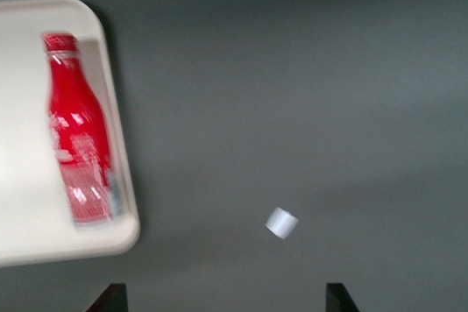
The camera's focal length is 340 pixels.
the coke bottle located at (79, 138) span across: 0.046 m
the tray located at (3, 182) distance from lens: 0.369 m
the small silvery cylinder located at (281, 223) est. width: 0.033 m
distance camera to the small silvery cylinder located at (281, 223): 0.398 m
the coke bottle located at (79, 138) len: 0.183 m
